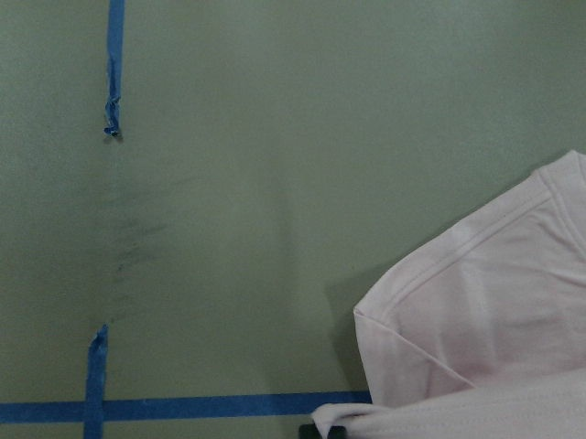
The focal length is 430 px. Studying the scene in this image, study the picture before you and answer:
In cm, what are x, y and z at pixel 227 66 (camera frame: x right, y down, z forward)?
(-3.9, -9.3, 25.5)

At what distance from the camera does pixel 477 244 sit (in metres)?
0.223

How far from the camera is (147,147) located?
0.245 meters

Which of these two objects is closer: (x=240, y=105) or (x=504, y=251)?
(x=504, y=251)

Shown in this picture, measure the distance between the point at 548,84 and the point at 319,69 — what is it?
13.1 cm

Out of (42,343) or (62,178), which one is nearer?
(42,343)

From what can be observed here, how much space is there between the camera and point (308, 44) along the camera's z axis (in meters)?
0.256

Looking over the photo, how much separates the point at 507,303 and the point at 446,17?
0.551 ft

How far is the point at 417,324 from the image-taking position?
8.45 inches

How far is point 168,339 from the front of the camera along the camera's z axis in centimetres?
22.1

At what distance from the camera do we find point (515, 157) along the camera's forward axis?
233mm

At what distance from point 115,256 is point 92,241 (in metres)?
0.016

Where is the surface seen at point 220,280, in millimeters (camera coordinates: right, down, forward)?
(-39, 31, 226)

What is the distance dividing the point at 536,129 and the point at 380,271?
0.119 meters

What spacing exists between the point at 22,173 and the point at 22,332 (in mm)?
90

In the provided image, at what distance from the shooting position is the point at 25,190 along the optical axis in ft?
0.796

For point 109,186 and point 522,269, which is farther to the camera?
point 109,186

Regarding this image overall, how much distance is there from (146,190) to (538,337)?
0.220 metres

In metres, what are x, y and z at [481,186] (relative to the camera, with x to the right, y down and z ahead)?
(0.102, -0.019, 0.230)

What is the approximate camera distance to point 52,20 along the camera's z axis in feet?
0.881

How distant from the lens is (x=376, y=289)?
8.58 inches
